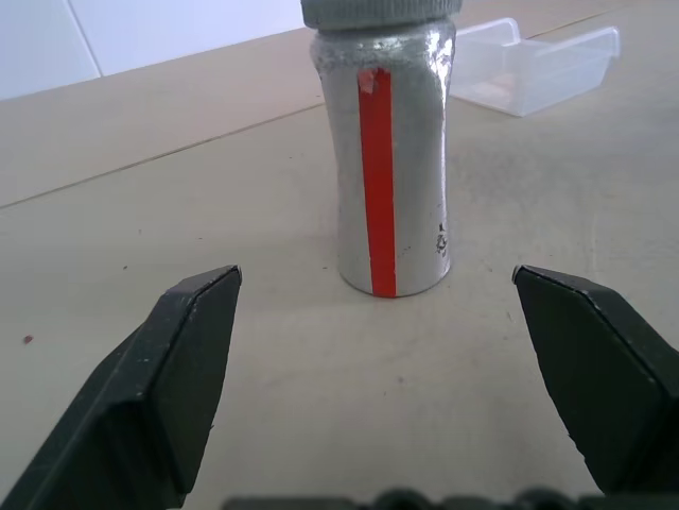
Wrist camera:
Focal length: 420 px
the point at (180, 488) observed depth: 7 cm
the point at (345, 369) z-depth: 14 cm
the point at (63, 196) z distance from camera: 27 cm
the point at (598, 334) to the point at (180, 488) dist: 7 cm
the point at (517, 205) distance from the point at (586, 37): 19 cm
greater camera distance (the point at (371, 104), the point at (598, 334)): the point at (371, 104)
